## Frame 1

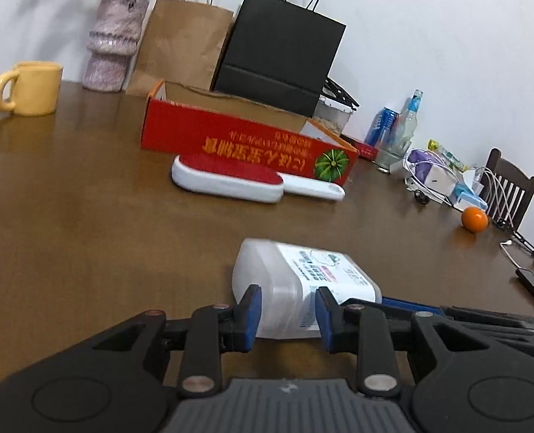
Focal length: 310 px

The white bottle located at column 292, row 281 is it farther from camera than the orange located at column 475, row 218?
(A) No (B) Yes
A
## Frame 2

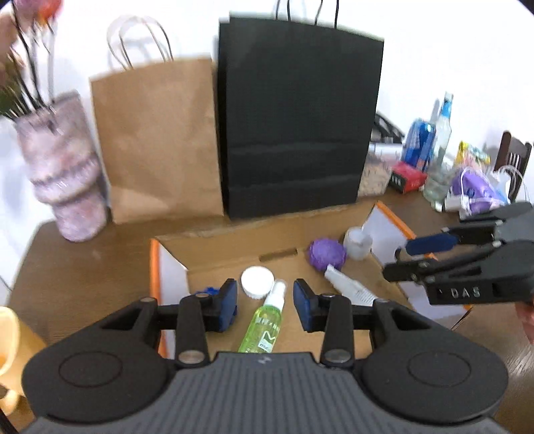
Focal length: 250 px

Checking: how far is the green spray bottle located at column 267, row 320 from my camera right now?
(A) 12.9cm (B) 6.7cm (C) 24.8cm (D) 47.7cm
C
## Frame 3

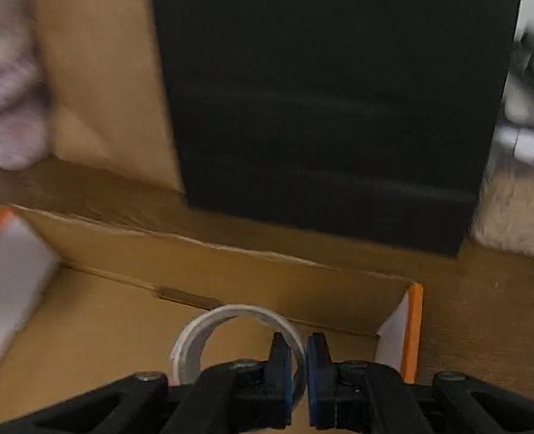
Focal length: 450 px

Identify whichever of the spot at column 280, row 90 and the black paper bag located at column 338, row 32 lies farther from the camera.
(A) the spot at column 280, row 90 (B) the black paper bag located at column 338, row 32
A
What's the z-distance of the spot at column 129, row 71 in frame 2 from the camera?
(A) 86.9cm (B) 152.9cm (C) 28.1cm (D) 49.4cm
C
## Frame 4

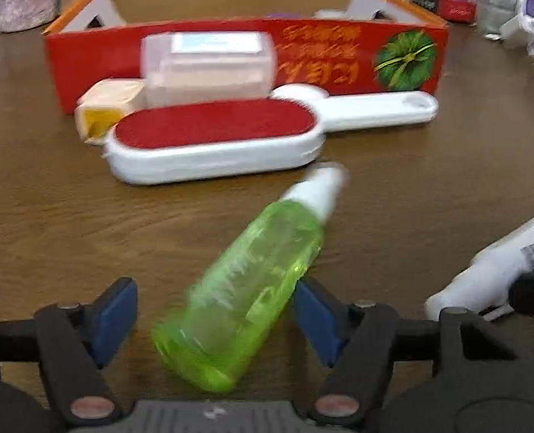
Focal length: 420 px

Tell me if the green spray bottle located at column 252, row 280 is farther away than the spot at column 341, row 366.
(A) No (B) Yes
B
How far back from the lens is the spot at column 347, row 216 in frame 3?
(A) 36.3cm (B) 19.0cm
A
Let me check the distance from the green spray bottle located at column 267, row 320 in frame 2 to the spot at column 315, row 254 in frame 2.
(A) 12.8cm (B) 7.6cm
A
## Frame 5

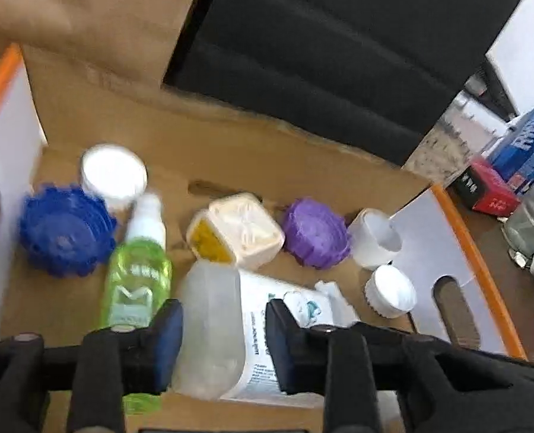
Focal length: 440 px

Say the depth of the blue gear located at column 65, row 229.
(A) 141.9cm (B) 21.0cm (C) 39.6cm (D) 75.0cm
B
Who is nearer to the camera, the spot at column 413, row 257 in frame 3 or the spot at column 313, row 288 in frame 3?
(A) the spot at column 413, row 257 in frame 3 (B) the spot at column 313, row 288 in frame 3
B
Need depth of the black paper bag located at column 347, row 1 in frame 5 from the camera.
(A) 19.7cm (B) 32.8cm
B
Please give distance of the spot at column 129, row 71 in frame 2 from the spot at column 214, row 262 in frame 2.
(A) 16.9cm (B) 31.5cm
B
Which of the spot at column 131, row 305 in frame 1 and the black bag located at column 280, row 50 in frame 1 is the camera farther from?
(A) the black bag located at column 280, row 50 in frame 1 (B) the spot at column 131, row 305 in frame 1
A
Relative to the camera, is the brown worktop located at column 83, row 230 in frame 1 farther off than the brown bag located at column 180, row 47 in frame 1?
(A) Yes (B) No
B
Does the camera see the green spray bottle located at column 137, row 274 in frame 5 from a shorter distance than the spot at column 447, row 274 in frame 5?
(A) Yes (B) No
A
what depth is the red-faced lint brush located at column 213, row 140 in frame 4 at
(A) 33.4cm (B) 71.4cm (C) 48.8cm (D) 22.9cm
D
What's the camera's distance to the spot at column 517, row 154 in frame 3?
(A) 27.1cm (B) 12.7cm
A
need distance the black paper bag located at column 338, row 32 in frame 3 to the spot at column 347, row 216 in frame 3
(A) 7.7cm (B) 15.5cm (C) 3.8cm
B
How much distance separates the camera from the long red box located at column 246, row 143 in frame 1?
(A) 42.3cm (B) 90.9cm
A
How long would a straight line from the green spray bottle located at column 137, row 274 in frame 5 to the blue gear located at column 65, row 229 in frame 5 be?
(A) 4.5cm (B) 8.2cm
A
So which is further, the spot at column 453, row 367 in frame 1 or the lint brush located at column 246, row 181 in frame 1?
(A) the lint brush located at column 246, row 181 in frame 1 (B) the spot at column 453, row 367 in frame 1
A
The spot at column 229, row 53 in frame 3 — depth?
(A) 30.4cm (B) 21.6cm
A
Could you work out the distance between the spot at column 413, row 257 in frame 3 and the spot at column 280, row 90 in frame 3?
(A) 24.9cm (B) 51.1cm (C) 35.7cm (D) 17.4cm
D
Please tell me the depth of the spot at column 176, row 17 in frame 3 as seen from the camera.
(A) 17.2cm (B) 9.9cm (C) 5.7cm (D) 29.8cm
D
